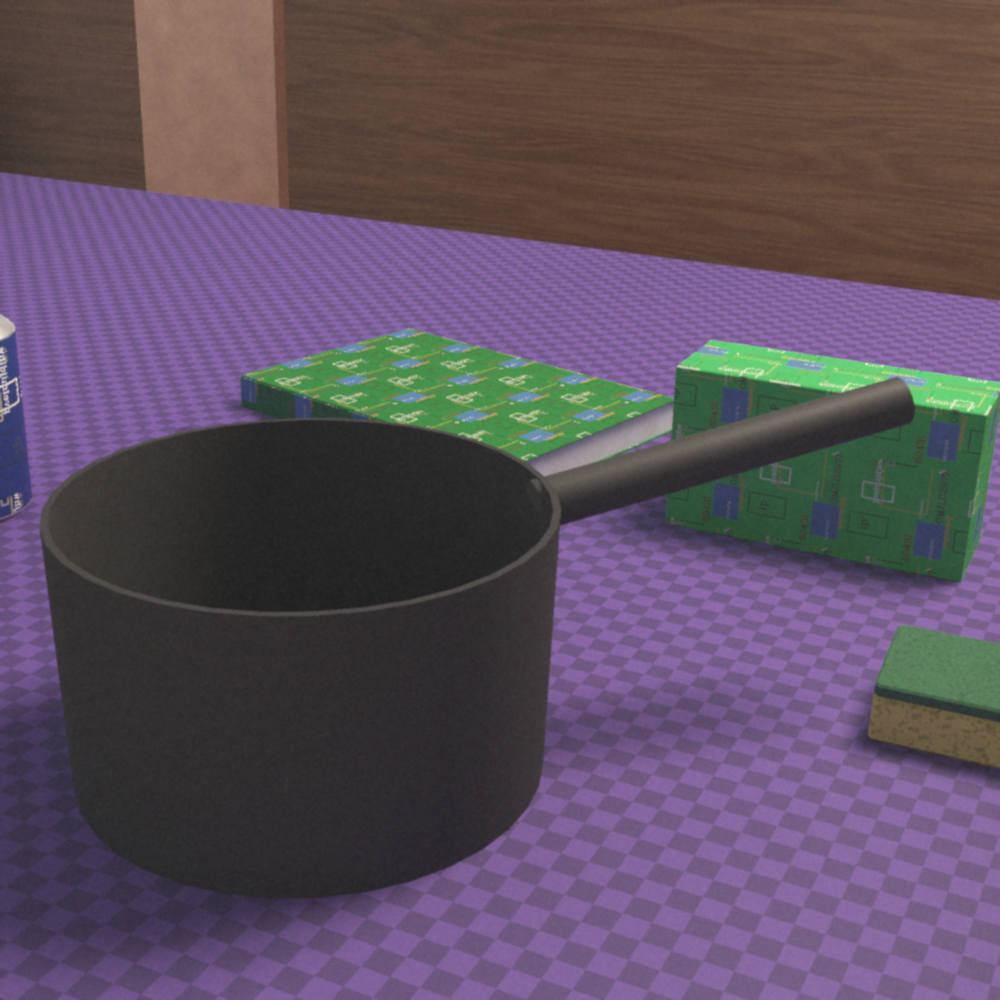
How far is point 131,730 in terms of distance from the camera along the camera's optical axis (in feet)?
1.723

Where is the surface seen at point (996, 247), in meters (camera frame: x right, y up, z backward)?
(1.022, 0.520, -3.066)

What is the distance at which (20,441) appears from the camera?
2.761 feet

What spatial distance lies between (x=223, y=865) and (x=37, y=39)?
12.713ft

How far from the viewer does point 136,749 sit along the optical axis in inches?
20.77

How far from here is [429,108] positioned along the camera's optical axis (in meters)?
3.533

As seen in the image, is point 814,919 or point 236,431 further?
point 236,431

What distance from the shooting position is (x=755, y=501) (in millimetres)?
836

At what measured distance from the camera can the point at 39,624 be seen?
72.9cm

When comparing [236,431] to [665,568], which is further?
[665,568]

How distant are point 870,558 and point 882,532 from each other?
0.67 inches

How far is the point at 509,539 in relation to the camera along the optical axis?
644 millimetres

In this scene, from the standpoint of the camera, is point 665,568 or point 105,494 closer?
point 105,494

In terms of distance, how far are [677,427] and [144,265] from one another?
751 mm

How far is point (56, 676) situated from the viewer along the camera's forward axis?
68.2 centimetres

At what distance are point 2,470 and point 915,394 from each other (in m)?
0.501

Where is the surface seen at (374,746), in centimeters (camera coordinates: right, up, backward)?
(-4.4, -8.6, -51.7)
